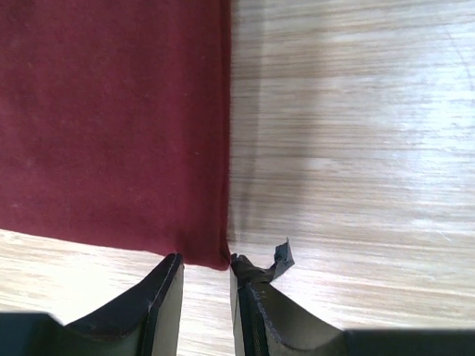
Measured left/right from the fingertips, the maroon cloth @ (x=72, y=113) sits 5 centimetres left.
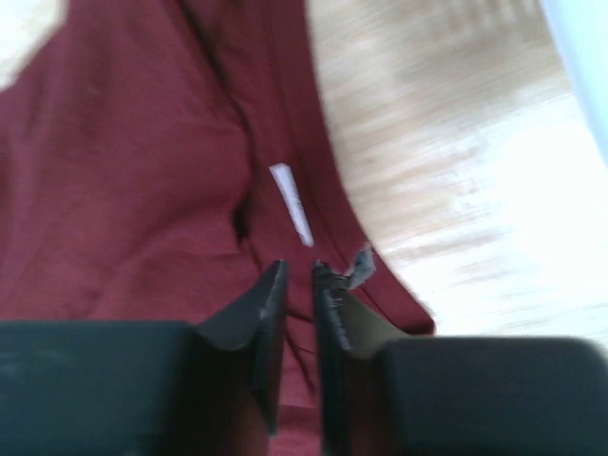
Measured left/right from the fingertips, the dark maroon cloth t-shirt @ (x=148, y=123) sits 7 centimetres left.
